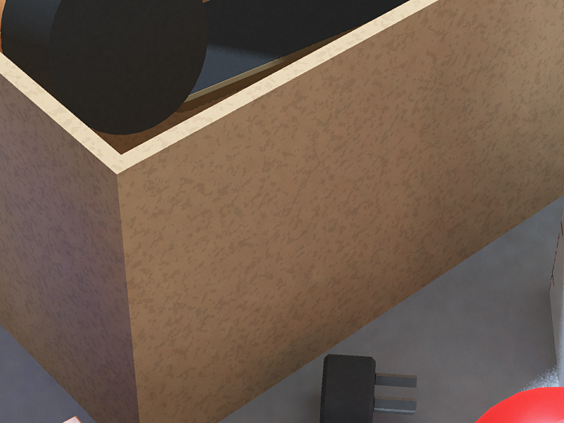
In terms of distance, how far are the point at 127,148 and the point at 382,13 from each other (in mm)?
152

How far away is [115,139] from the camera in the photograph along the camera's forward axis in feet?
2.66

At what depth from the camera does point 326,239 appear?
0.66 meters

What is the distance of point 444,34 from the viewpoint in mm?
636

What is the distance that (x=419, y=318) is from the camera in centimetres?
72.7

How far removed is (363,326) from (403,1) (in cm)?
16.0

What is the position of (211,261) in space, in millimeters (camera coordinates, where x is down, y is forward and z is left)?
(19, 613, 27)

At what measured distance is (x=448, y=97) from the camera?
66.4cm

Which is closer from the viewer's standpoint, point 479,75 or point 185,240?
point 185,240

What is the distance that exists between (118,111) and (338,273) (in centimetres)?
12.0

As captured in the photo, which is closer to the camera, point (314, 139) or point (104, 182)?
point (104, 182)

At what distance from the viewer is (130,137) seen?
2.666 ft

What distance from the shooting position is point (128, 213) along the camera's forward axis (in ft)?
1.84

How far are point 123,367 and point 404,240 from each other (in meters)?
0.15

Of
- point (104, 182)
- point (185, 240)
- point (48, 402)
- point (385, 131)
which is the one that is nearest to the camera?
point (104, 182)

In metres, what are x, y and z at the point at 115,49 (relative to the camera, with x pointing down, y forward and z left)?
(-0.065, 0.634, 0.067)

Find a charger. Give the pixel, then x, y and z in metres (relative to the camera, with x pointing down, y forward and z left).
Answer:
(357, 390), at (0.075, 0.659, -0.032)

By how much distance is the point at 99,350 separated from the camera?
0.64 metres
